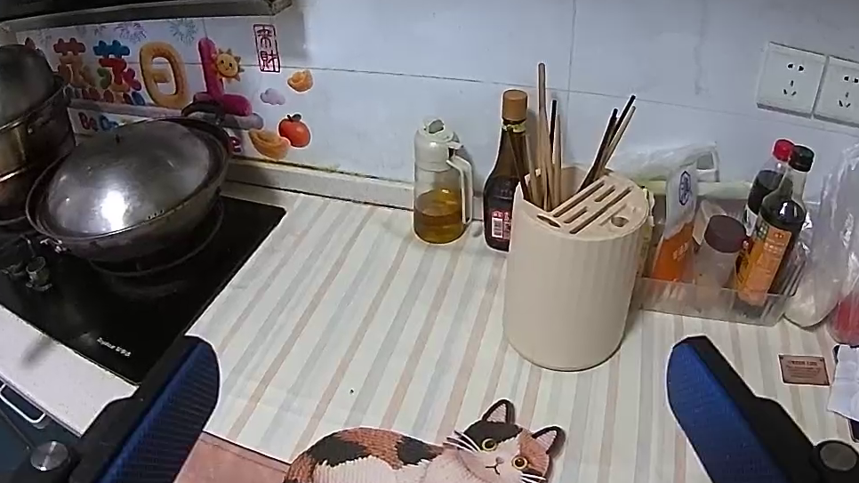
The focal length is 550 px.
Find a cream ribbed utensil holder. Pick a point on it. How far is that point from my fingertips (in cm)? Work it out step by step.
Where the fingertips would meet: pixel (441, 328), depth ≈ 13.1 cm
Cream ribbed utensil holder: pixel (570, 279), depth ≈ 58.7 cm
Ahead = object depth - fingertip depth = 58.7 - 13.1 = 45.6 cm
Right of the fingertips ≈ 14.3 cm
Down from the fingertips ≈ 6.9 cm
Straight-line distance = √(ahead² + right² + down²) = √(45.6² + 14.3² + 6.9²) = 48.3 cm
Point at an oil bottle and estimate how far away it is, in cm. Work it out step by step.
Position in the image: (441, 195)
Edge pixels: (414, 181), (473, 182)
Size in pixels = √((473 - 414)² + (182 - 181)²) = 59 px
Real size ≈ 9.4 cm
Distance from the camera = focal length × real size / size in pixels = 550 × 9.4 / 59 = 87.6 cm
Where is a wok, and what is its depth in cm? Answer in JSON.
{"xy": [130, 195], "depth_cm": 71.6}
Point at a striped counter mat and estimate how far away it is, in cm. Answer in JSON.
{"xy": [383, 333], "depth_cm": 73.0}
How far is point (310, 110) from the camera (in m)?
0.930
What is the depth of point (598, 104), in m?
0.782
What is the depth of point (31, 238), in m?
0.599
